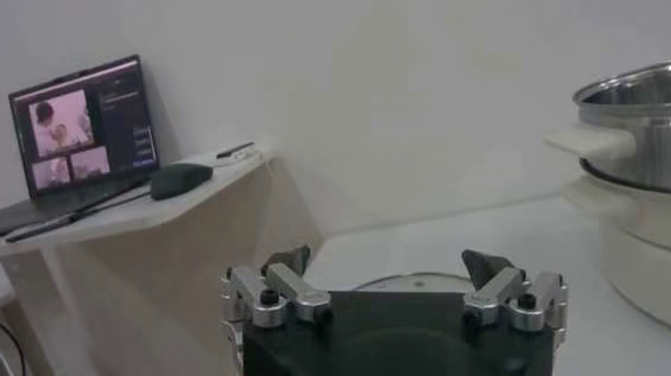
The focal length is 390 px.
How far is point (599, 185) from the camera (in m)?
0.387
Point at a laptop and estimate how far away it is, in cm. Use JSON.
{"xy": [83, 131], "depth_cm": 85.4}
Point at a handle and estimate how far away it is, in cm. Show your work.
Location: (590, 141)
Opposite edges: (545, 135), (636, 149)
Apparent size = √((636 − 545)² + (149 − 135)²) = 92 px
Physical size ≈ 9.0 cm
Depth = focal length × physical size ÷ apparent size = 390 × 9.0 ÷ 92 = 38.2 cm
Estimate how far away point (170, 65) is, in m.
0.815
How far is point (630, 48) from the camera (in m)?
0.652
